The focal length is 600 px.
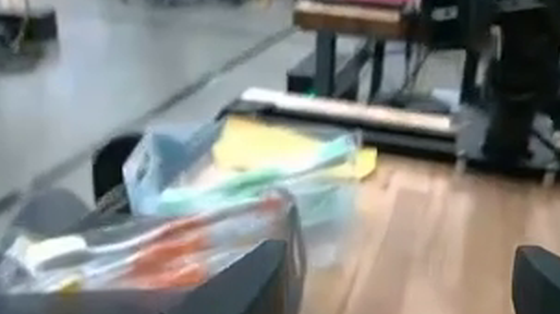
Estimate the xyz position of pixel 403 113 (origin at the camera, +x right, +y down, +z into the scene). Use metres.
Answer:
(0.192, -0.067, 0.910)

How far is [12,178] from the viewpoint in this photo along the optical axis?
2.705 metres

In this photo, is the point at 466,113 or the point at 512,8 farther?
the point at 466,113

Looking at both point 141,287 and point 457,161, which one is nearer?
point 141,287

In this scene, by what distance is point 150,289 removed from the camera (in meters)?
0.376

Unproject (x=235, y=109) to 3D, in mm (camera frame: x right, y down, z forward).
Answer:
(-59, -66, 857)

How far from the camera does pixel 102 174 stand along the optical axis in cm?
66.2

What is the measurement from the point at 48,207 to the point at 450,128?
55.2 cm

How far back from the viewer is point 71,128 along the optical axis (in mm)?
3303

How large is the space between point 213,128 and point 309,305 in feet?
1.168

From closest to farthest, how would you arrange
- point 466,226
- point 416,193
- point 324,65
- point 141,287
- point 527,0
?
point 141,287, point 527,0, point 466,226, point 416,193, point 324,65

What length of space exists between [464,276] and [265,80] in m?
3.756

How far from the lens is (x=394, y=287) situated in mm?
504

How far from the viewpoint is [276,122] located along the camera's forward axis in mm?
839

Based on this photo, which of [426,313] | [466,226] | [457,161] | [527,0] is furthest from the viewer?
[457,161]

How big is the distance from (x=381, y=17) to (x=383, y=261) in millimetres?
1428

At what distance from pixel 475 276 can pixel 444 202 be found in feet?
0.477

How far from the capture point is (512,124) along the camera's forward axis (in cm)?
70.5

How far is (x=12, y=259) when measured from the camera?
36.7 centimetres

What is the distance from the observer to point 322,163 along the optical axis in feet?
1.843

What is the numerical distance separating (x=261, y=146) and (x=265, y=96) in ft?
0.620

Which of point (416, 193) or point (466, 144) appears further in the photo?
point (466, 144)

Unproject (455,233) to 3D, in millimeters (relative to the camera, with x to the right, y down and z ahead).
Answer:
(178, 78, 588)
